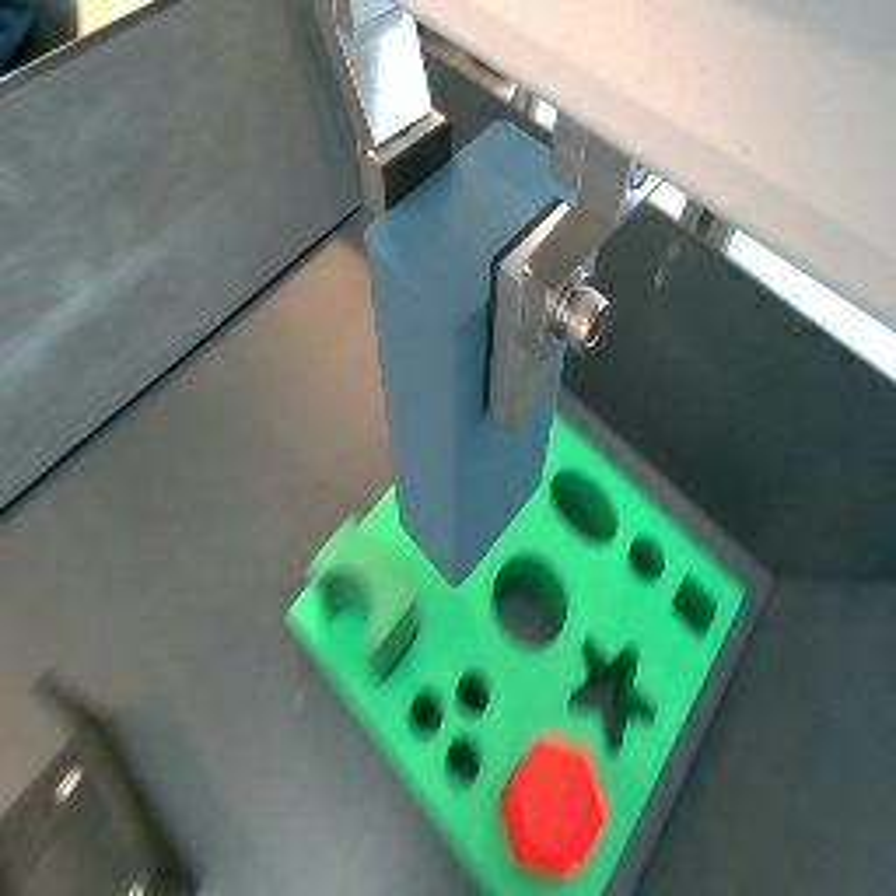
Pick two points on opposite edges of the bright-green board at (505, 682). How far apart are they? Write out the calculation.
True span ≈ 24.4 cm
Opposite edges: (392, 766), (694, 545)
Span in the image = √((694 - 392)² + (766 - 545)²) = 374 px
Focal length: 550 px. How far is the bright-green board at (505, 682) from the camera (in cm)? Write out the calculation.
Distance from the camera = focal length · true span / span in the image = 550 · 24.4 / 374 = 35.9 cm
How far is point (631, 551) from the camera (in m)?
0.42
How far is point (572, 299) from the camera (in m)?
0.11
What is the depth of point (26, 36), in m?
0.72
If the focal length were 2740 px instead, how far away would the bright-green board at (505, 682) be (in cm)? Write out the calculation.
Distance from the camera = focal length · true span / span in the image = 2740 · 24.4 / 374 = 178.8 cm
